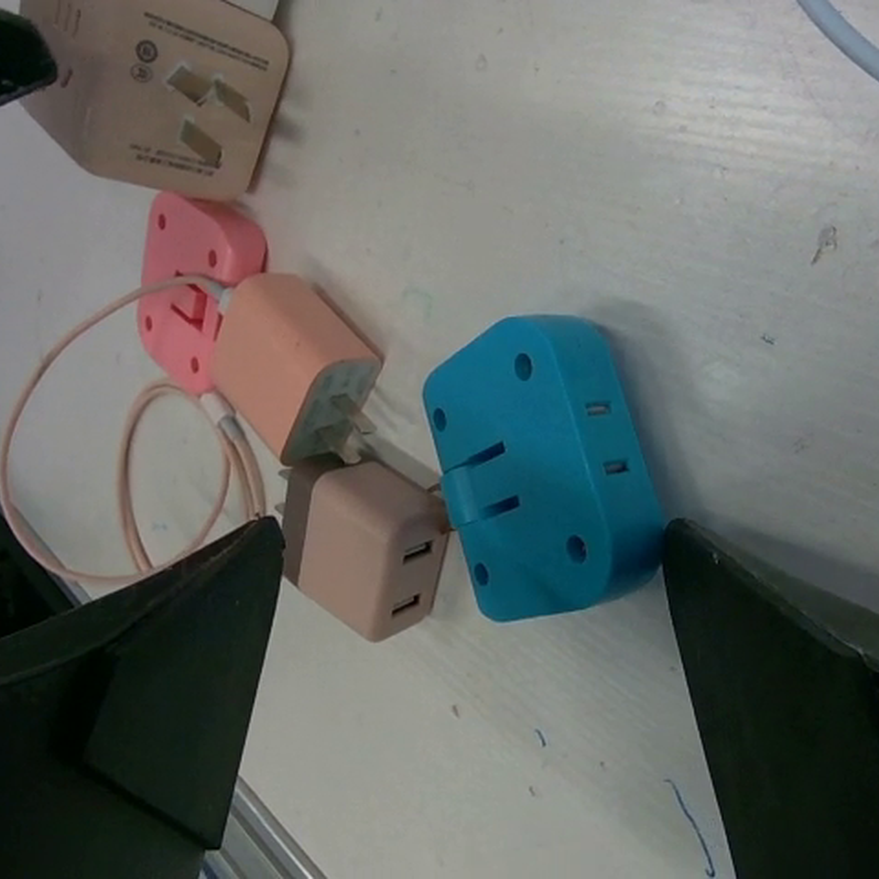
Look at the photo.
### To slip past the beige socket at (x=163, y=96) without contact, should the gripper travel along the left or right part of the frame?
Right.

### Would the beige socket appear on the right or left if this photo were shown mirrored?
Right.

